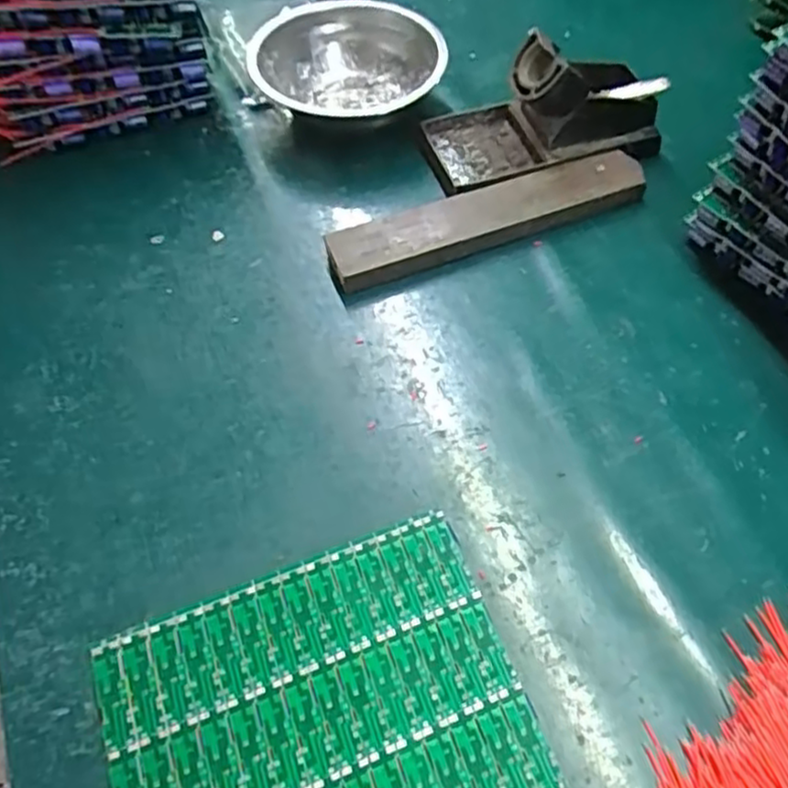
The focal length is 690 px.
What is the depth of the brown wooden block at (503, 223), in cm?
42.7
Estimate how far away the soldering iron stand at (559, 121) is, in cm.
44.9
